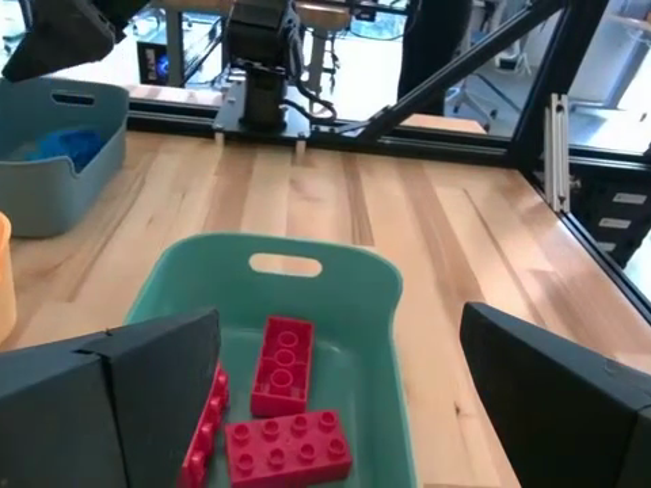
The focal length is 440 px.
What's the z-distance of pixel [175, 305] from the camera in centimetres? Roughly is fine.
27
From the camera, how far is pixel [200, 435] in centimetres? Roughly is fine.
22
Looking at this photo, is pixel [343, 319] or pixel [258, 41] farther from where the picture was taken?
pixel [258, 41]
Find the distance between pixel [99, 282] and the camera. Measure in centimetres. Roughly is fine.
34
